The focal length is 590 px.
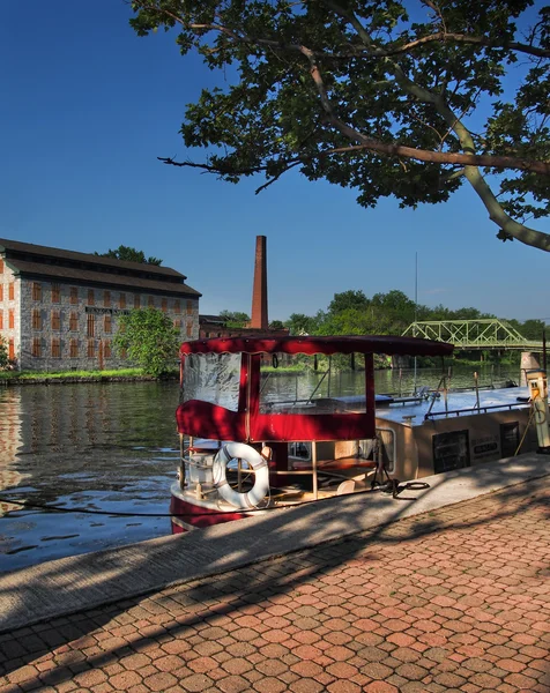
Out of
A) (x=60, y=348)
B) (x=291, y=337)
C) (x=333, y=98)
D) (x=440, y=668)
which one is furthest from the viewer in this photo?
(x=60, y=348)

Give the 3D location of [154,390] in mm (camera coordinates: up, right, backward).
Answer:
(-4324, -11736, -57656)

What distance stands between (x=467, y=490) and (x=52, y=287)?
7335 centimetres

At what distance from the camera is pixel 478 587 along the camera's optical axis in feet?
21.2

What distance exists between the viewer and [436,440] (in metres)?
13.3

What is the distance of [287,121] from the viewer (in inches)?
432

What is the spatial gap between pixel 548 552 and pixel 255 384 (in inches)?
233

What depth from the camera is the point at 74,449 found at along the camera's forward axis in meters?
24.2

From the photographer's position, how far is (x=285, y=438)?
444 inches

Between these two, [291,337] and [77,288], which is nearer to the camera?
[291,337]

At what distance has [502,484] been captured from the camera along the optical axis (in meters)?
11.1

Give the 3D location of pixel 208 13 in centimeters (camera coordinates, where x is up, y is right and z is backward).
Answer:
(653, -130, -1162)

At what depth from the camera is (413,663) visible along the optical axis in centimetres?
482

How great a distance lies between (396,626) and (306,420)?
596 centimetres

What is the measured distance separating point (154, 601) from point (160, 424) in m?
26.8

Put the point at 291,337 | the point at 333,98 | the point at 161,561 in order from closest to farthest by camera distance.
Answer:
the point at 161,561 → the point at 291,337 → the point at 333,98

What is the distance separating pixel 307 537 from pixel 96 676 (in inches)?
150

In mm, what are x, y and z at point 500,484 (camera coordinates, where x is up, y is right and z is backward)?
(-2590, 4236, -11125)

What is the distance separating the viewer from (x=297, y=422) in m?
11.3

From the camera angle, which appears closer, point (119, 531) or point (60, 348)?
point (119, 531)

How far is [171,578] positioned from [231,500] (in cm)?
448

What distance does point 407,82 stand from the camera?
36.1ft
